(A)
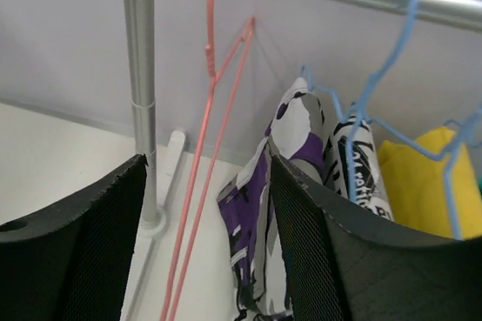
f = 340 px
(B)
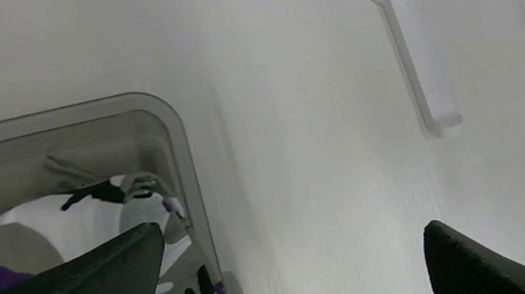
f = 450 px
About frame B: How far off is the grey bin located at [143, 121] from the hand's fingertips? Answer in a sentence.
The Euclidean distance from the gripper fingertips to the grey bin located at [143, 121] is 271 millimetres.
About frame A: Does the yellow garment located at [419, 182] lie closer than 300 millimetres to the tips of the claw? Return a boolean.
false
